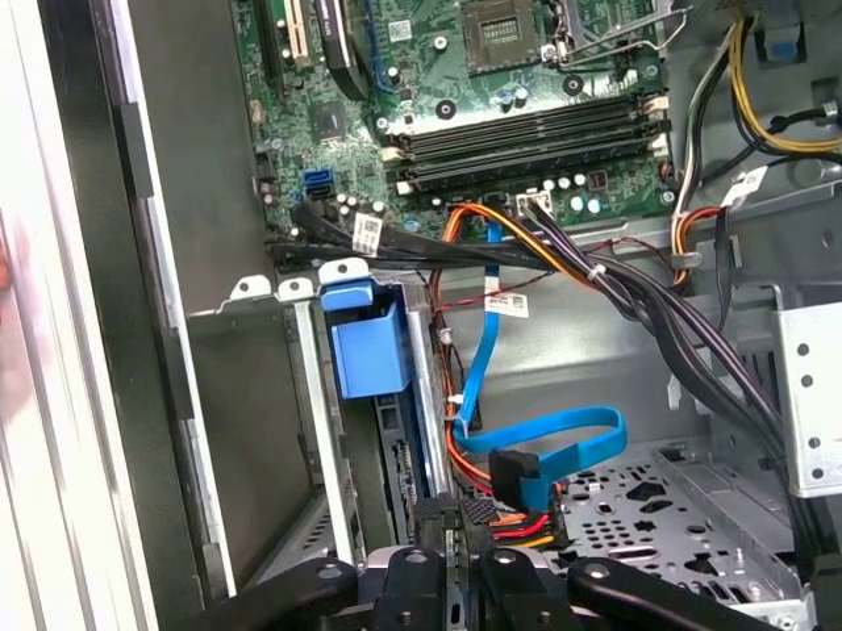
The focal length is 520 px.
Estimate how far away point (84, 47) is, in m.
0.17
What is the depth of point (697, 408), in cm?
26.6
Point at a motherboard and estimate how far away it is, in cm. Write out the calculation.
Location: (396, 111)
Opposite edges: (250, 119), (665, 111)
Apparent span = √((665 - 250)² + (119 - 111)²) = 415 px
Physical span ≈ 24.6 cm
Distance from the camera = focal length · physical span / apparent span = 520 · 24.6 / 415 = 30.8 cm
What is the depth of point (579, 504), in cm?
28.1
